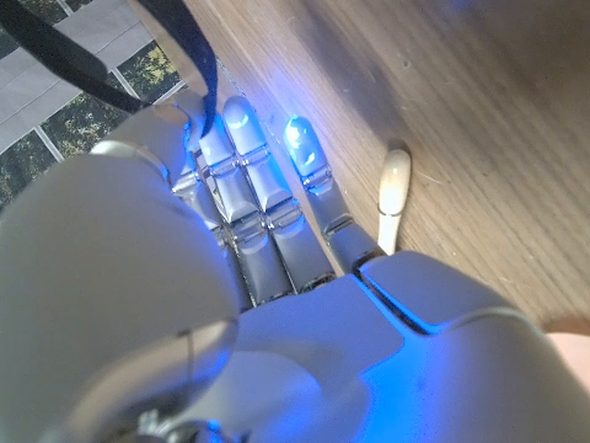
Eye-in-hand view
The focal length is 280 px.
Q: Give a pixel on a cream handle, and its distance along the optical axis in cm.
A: (392, 198), 19 centimetres
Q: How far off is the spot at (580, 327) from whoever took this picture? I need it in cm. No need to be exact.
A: 15 centimetres
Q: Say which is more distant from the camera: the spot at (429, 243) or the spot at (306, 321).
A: The spot at (429, 243)
